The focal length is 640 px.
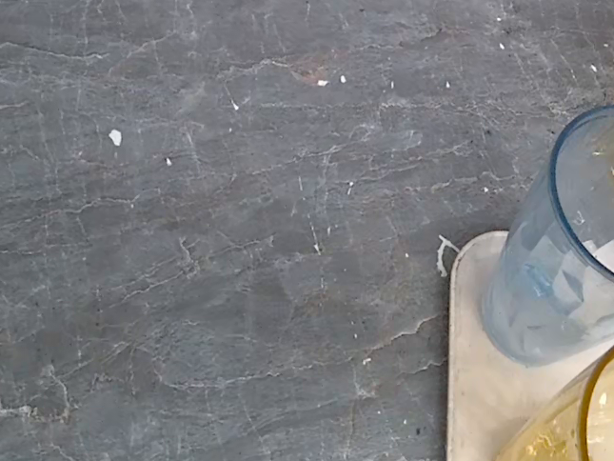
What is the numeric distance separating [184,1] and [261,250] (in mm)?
180

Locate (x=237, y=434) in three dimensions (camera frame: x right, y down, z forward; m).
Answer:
(-0.032, 0.096, 0.338)

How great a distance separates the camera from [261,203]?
392 mm

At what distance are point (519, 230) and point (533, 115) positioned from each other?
0.589 feet

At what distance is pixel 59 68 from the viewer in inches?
16.70

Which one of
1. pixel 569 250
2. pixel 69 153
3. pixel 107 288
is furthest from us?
pixel 69 153

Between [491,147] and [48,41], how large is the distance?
0.287m

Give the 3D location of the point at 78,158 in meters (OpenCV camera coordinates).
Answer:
(-0.126, -0.040, 0.399)

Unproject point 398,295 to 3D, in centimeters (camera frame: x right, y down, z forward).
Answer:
(5.6, 3.5, 37.0)

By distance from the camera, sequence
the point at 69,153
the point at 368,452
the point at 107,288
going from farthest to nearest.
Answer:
the point at 69,153 → the point at 107,288 → the point at 368,452

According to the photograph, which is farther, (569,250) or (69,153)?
(69,153)

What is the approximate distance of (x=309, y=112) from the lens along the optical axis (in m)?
0.420

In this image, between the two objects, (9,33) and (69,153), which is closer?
(69,153)

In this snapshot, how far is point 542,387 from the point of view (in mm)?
347

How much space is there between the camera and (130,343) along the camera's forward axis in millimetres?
356

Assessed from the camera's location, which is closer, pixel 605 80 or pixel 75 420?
pixel 75 420

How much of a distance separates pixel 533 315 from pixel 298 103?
0.680 feet

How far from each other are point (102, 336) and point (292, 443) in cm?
11.1

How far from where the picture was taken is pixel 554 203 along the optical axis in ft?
0.767

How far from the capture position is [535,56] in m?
0.449

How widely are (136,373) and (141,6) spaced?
0.753 feet

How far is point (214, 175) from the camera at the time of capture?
39.8 centimetres

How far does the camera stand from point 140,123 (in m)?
0.410
